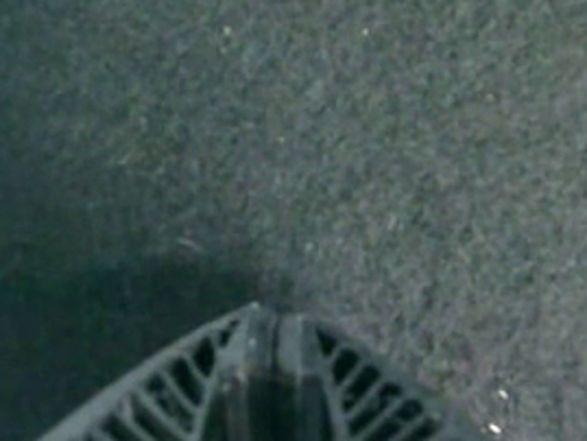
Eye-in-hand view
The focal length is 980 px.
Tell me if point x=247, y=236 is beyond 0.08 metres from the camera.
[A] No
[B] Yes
B
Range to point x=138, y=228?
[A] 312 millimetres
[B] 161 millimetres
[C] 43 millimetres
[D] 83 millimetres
B
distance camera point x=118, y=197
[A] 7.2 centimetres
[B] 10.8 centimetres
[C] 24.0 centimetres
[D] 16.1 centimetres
D
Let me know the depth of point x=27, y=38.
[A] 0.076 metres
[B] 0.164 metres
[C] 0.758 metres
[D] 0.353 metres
B
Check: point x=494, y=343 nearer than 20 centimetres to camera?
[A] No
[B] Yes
B
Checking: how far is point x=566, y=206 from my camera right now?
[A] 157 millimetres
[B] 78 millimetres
A
